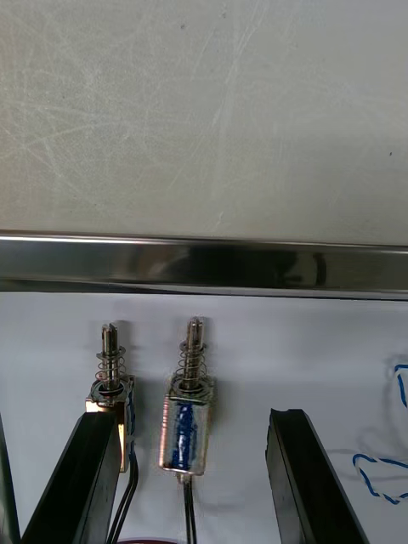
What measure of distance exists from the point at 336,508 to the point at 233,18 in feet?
0.413

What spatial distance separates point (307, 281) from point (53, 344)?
0.093 meters

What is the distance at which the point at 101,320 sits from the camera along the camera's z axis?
0.118m

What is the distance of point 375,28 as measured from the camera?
0.314 ft

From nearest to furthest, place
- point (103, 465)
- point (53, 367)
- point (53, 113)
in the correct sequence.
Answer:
point (103, 465) < point (53, 113) < point (53, 367)

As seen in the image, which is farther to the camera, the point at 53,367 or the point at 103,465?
the point at 53,367

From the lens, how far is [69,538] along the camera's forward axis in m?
0.063

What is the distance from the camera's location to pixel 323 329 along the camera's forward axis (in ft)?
0.384

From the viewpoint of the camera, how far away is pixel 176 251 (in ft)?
0.365

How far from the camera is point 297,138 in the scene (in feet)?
0.339

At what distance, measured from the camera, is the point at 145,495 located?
0.449 ft

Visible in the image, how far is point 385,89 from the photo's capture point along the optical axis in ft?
0.326

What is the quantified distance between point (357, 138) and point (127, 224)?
0.254 ft

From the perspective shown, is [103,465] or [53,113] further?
[53,113]

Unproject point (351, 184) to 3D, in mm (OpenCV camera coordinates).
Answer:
(50, -25, 106)

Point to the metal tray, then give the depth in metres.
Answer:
[204, 265], 0.112 metres

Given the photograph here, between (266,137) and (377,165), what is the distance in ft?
0.120

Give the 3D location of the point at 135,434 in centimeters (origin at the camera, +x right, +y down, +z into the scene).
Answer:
(-2.3, 6.7, 12.9)
